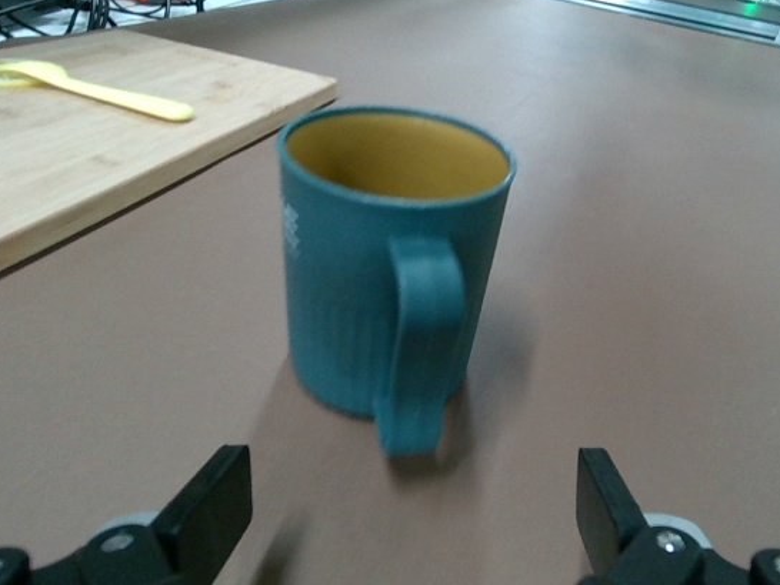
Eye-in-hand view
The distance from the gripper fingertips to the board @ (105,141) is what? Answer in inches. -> 11.4 in
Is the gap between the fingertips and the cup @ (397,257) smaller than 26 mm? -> no
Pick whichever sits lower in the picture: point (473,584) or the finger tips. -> point (473,584)
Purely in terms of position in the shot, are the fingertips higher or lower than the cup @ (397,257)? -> lower
